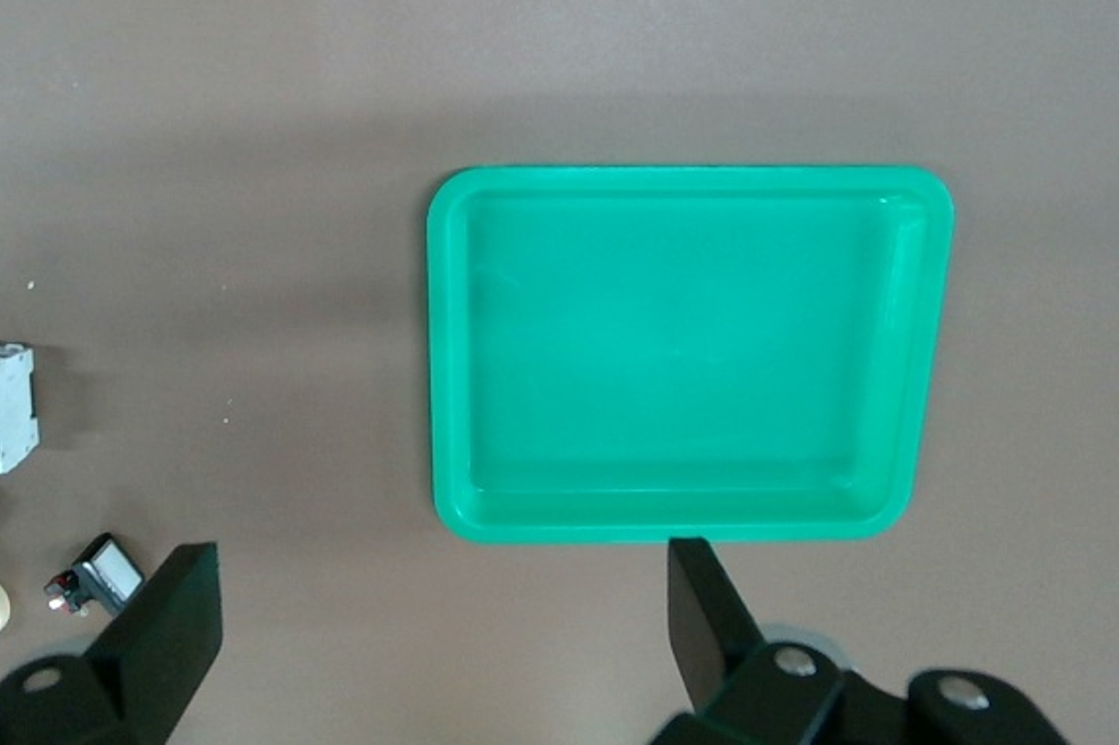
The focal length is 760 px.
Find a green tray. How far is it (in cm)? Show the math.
Pixel: (675, 350)
Edge pixels: (431, 354), (931, 354)
Size in pixels = 931 − 431 = 500 px
Physical size ≈ 33.2 cm
Depth = focal length × physical size ÷ size in pixels = 760 × 33.2 ÷ 500 = 50.5 cm
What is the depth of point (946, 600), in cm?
57.6
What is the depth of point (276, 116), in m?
0.482
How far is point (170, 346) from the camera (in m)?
0.520
